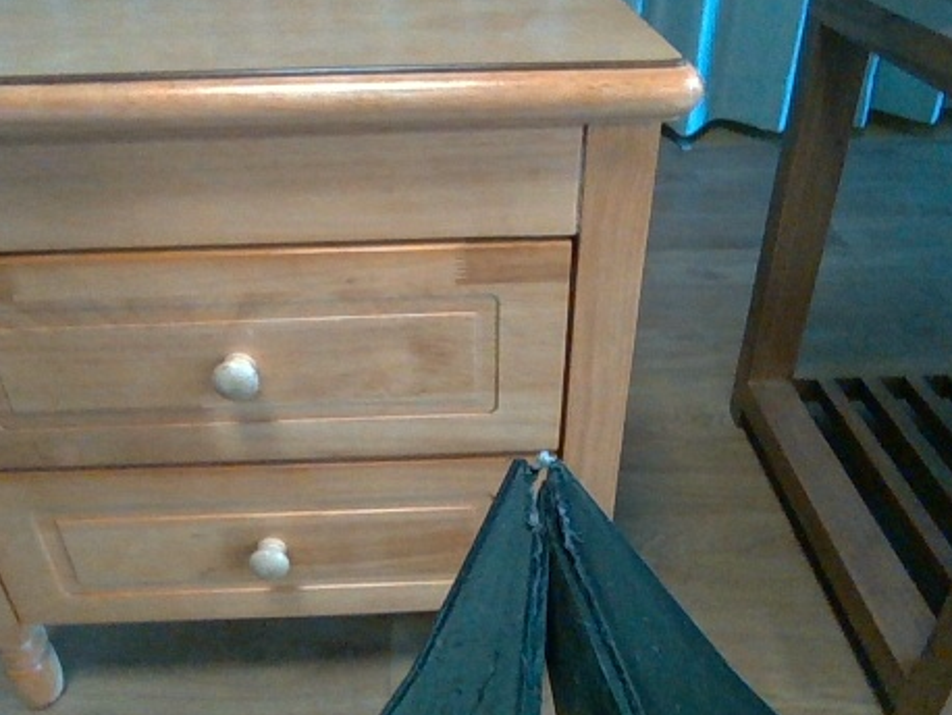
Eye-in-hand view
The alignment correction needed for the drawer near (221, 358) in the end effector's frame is 0.138 metres left and 0.194 metres down.
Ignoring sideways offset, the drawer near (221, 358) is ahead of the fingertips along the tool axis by 0.308 metres.
